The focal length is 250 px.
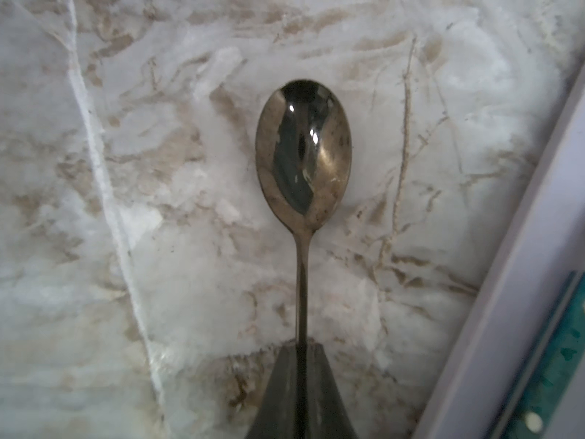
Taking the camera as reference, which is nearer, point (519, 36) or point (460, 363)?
point (460, 363)

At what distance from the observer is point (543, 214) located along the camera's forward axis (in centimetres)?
10.1

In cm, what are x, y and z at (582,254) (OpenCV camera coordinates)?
(12.4, 1.4, 9.9)

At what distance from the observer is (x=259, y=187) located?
109mm

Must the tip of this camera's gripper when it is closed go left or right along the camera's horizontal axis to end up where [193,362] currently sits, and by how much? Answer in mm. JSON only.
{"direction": "left", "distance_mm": 45}

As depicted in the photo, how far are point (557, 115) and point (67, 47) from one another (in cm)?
23.0

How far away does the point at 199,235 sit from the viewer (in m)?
0.11

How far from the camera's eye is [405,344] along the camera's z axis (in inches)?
3.93

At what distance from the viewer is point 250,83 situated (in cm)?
11.5

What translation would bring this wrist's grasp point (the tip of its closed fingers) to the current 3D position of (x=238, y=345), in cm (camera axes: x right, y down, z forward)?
(-2.7, -0.2, 0.7)

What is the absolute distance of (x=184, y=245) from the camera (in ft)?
0.35

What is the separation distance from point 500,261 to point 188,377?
0.446 ft

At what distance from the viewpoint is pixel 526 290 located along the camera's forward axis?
0.10m

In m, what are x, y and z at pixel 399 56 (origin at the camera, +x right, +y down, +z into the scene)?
(0.051, -0.072, 0.114)

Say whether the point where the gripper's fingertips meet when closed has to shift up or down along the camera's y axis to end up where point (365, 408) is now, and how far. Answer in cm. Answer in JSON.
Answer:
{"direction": "down", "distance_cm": 2.0}

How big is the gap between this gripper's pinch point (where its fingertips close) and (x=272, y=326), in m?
0.02

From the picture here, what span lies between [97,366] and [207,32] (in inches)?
5.64

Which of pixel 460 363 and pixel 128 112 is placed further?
pixel 128 112

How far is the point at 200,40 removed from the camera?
4.62 inches

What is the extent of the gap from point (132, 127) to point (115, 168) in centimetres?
1.9

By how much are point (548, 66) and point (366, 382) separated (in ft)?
0.52

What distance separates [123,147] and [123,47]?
0.04m

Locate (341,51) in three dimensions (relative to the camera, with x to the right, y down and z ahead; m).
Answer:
(0.023, -0.074, 0.115)

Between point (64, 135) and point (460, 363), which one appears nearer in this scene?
point (460, 363)

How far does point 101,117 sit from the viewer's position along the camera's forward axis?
0.11 metres
